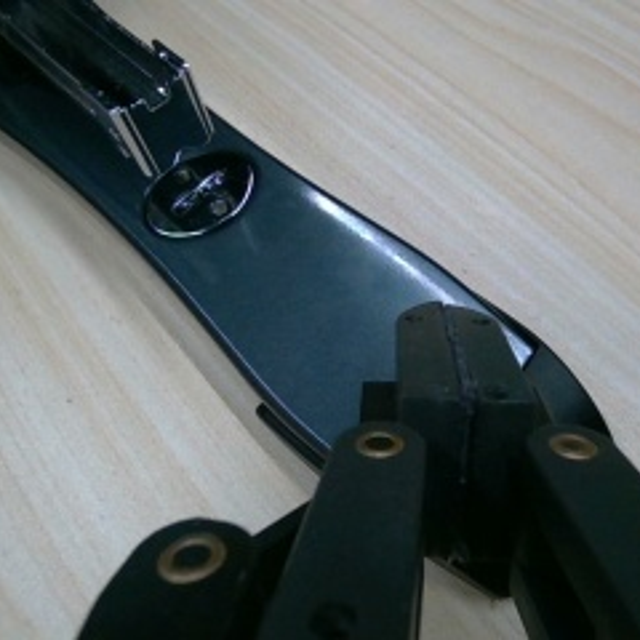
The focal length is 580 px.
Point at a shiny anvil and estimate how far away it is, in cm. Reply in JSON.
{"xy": [201, 196], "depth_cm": 13.5}
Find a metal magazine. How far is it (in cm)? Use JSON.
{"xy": [102, 62], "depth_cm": 12.2}
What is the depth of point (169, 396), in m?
0.132
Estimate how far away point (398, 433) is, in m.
0.073
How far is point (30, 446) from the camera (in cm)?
12.7
